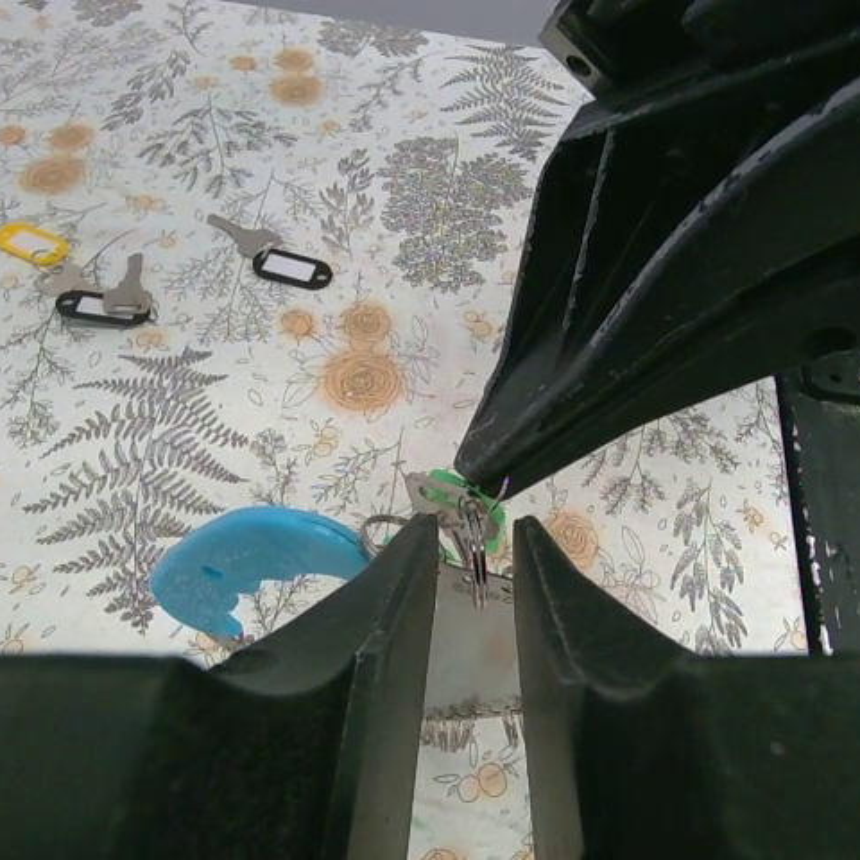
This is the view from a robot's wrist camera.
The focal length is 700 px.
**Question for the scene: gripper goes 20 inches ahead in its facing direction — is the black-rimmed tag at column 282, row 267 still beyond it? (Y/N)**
N

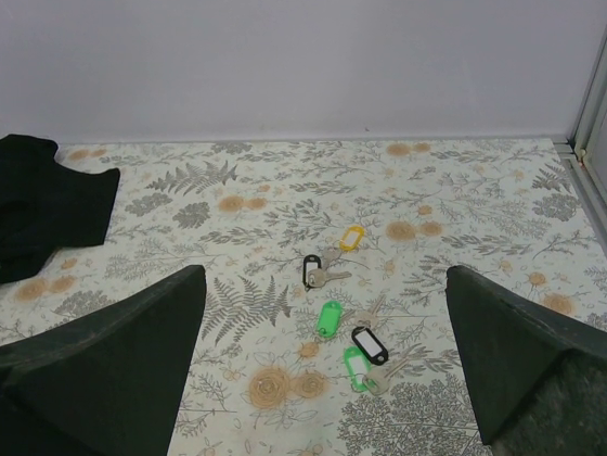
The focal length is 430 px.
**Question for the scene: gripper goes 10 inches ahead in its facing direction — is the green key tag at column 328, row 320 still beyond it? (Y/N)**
N

